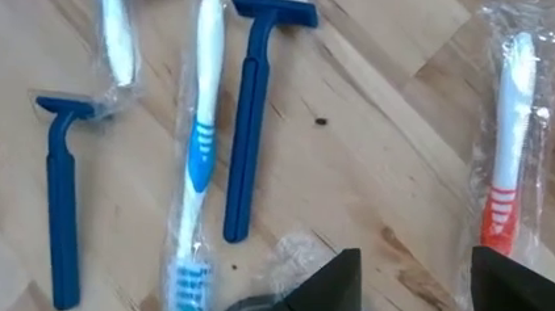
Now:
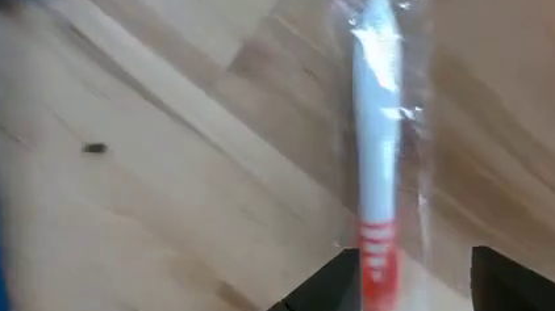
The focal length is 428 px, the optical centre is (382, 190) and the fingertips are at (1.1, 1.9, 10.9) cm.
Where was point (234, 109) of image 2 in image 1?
[413, 103]
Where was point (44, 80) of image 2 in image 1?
[301, 77]
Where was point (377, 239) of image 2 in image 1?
[502, 201]
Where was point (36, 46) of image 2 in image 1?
[302, 57]
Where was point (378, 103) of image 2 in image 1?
[514, 102]
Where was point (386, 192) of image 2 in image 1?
[513, 166]
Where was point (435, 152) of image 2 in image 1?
out of view
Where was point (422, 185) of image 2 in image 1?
[541, 171]
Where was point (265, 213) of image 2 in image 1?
[423, 180]
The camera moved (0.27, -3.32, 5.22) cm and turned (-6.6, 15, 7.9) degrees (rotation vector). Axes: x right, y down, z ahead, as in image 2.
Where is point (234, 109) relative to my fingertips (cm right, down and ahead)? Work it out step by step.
In image 1: (413, 103)
Lens distortion: small
Without the rotation = (413, 103) rotated by (6.6, -15, -7.9) degrees = (283, 52)
Shift in y = 52 − 109 = -57 px
Pixels from centre = 52 − 190 = -138 px
Depth = (focal length × move down − pixels from centre × move ahead) ÷ shift = (428 × (-3.32) − (-138) × 5.22) ÷ (-57) = (-1420.96 − (-720.36)) ÷ (-57) = -700.6 ÷ (-57) = 12.3 cm
Right of the camera = (x − centre x) × depth ÷ focal length = (234 − 382) × 12.3 ÷ 428 = -4.3 cm
Down from the camera = (y − centre y) × depth ÷ focal length = (109 − 190) × 12.3 ÷ 428 = -2.3 cm
From the fingertips = (right, down, depth) − fingertips = (-4.3, -2.3, 12.3) − (1.1, 1.9, 10.9) = (-5.4, -4.2, 1.4) cm
Would the fingertips close on that exact spot? no
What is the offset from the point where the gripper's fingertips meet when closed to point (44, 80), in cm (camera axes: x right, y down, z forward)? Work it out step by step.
In image 1: (301, 77)
Lens distortion: small
Without the rotation = (301, 77) rotated by (6.6, -15, -7.9) degrees = (149, 31)
Shift in x = 149 − 44 = 105 px
Pixels from centre = 149 − 382 = -233 px
Depth = (focal length × move right − pixels from centre × move ahead) ÷ shift = (428 × 0.27 − (-233) × 5.22) ÷ 105 = (115.56 − (-1216.26)) ÷ 105 = 1331.82 ÷ 105 = 12.7 cm
Right of the camera ≈ -10.2 cm
Down from the camera ≈ -3.3 cm
From the fingertips = (right, down, depth) − fingertips = (-10.2, -3.3, 12.7) − (1.1, 1.9, 10.9) = (-11.3, -5.2, 1.8) cm
Would the fingertips close on that exact spot? no
